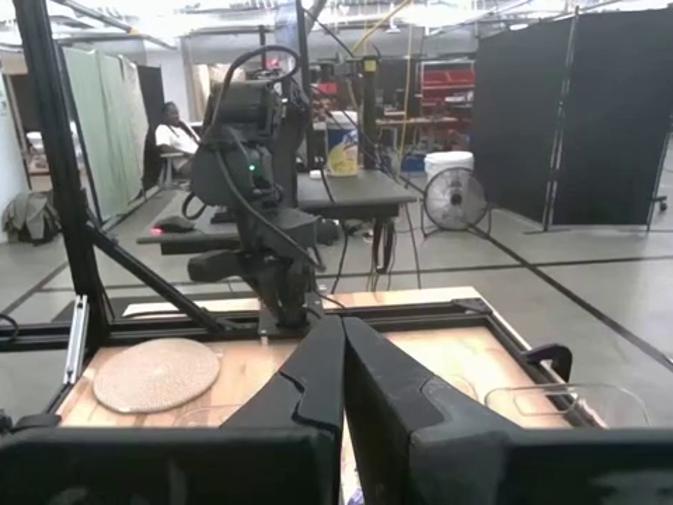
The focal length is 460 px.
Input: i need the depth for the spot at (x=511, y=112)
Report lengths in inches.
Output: About 165.4 in
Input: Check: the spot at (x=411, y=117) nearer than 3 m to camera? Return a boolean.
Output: False
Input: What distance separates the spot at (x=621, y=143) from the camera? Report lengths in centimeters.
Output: About 367.9 cm
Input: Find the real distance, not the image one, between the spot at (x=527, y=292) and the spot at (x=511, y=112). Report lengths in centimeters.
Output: About 196.4 cm
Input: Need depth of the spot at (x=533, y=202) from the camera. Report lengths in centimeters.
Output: About 409.4 cm
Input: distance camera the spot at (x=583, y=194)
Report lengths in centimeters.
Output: About 389.3 cm
